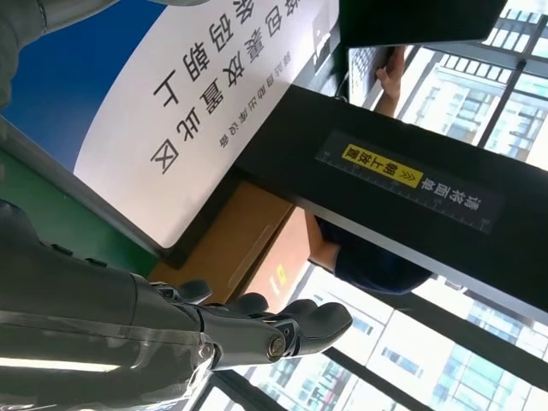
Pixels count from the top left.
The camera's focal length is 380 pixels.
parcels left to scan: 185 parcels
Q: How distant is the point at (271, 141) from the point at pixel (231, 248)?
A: 13.9 centimeters
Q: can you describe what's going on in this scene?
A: a dark, shiny robotic hand is reaching in near a brown cardboard box, next to a white and blue panel with chinese text. a person's arm and dark clothing are partly visible behind a black frame, and large windows look out on bright buildings. the whole view is tilted.
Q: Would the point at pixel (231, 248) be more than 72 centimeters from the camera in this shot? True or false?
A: false
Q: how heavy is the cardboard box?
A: i can't tell its weight from a photo.
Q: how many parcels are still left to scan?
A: there are 185 parcels left to scan.
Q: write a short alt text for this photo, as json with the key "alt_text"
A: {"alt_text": "a dark robotic hand near a cardboard box beneath a sign with chinese text, with bright windows behind"}
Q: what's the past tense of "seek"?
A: sought
